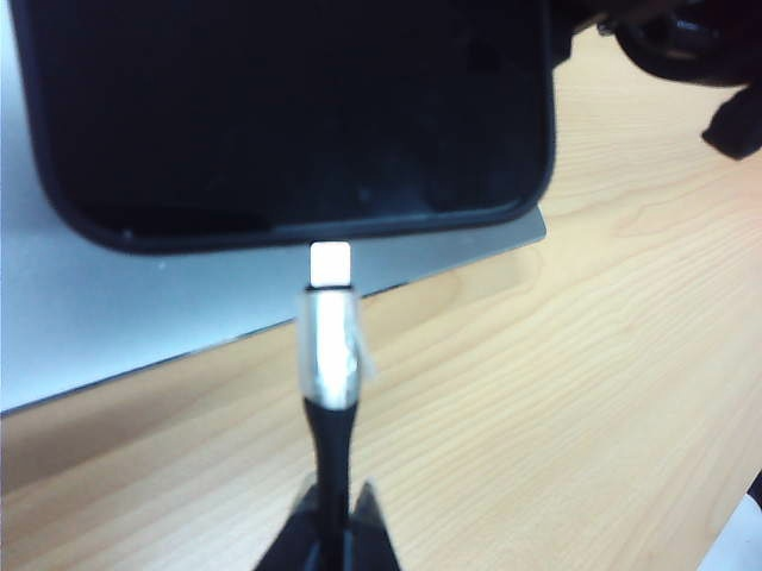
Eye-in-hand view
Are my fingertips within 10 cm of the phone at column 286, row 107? Yes
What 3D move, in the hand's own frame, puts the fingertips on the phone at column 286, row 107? Left 0.5 cm, up 6.4 cm and forward 1.3 cm
